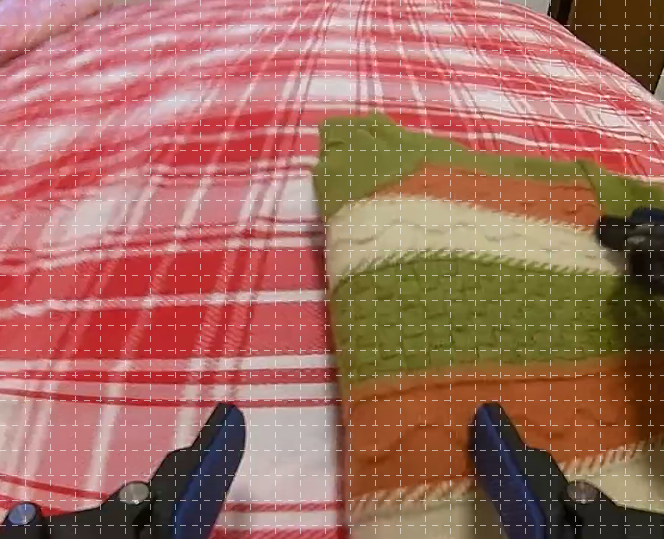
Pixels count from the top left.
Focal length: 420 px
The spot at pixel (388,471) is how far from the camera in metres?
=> Maybe 0.114 m.
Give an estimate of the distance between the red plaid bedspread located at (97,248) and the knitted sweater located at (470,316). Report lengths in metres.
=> Around 0.233 m, point to point.
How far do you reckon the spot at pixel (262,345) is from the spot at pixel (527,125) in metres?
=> About 0.331 m apart.
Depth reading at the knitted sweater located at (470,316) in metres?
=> Estimated at 0.146 m.
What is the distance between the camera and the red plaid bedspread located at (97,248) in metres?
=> I'd estimate 0.246 m.
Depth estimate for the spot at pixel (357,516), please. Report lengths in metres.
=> Depth: 0.115 m.
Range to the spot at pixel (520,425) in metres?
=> The camera is 0.117 m from the spot at pixel (520,425).
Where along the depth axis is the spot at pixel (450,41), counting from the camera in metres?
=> That's 0.560 m.
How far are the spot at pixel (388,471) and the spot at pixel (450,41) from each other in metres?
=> 0.633 m or so.
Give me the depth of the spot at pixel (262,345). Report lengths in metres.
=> It's roughly 0.194 m from the lens.
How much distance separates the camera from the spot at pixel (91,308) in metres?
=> Looks like 0.211 m.
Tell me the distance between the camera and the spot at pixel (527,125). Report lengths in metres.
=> I'd say 0.360 m.
